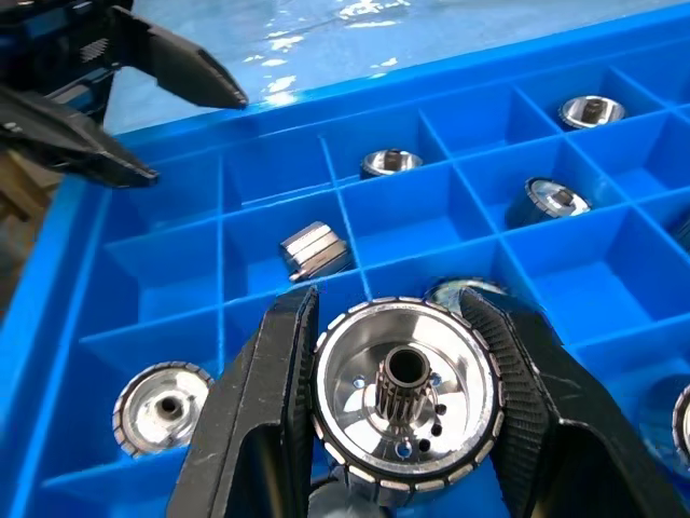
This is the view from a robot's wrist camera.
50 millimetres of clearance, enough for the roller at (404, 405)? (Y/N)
Y
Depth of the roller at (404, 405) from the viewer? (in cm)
roughly 7.2 centimetres
